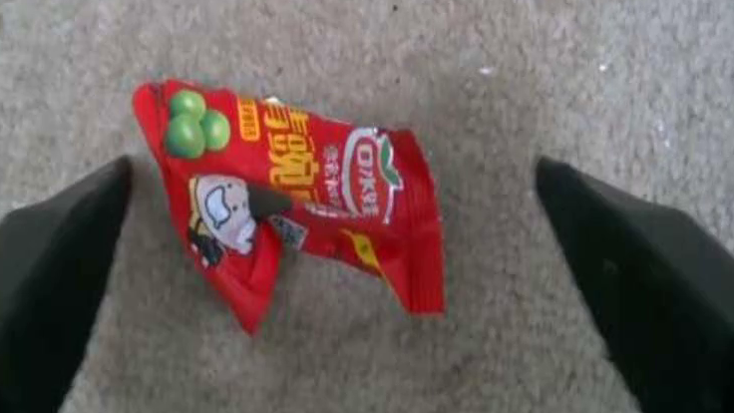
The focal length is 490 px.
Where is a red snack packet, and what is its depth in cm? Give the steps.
Location: (265, 177)
Edge pixels: (171, 210), (432, 182)
Size in the image = sqrt((432 - 171)^2 + (210 - 182)^2) = 262 px
True size ≈ 6.4 cm
Distance from the camera = focal length * true size / size in the image = 490 * 6.4 / 262 = 12.0 cm
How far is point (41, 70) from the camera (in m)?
0.128
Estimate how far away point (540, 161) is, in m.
0.124
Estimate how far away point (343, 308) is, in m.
0.128
